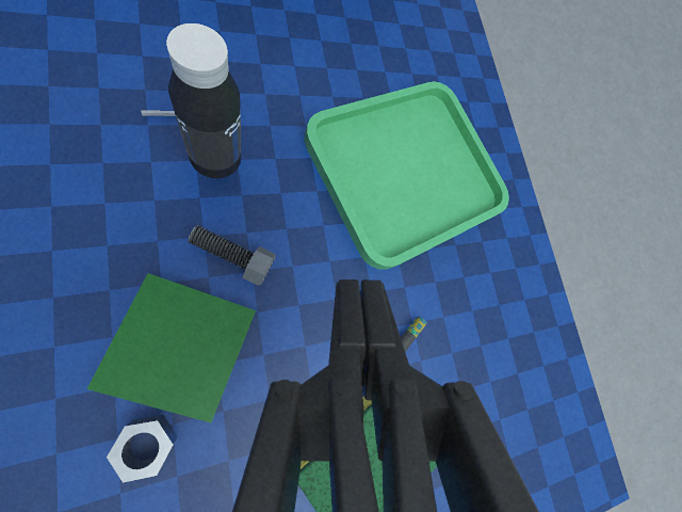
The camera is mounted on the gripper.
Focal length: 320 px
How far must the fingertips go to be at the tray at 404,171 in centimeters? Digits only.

22.6

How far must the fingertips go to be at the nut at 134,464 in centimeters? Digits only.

19.4

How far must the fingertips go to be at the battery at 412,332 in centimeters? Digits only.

16.3

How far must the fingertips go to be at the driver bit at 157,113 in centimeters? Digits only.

25.1

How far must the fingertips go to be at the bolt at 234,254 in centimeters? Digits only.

14.4

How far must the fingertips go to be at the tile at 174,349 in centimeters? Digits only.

16.3

